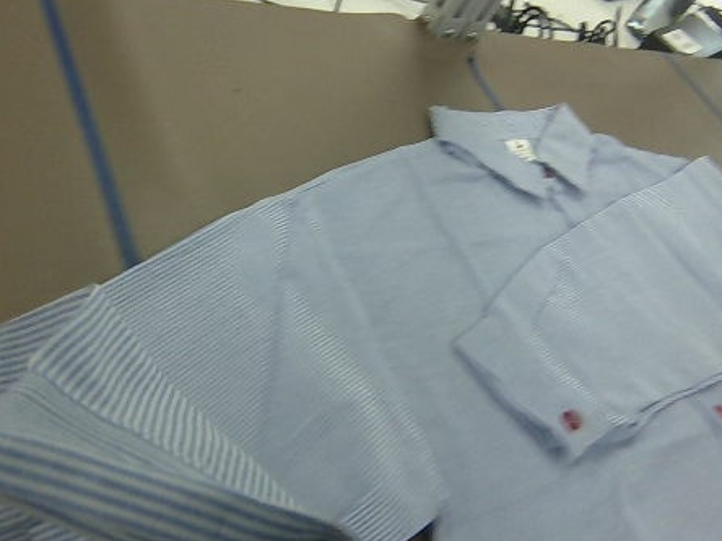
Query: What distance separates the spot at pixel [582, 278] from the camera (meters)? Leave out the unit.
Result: 0.590
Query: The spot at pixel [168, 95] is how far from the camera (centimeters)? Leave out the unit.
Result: 51.7
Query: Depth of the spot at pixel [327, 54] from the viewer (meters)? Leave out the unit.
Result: 0.640
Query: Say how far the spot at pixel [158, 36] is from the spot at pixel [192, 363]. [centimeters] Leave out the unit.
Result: 28.2
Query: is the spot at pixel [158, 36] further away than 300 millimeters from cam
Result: yes
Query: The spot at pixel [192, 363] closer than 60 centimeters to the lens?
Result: yes
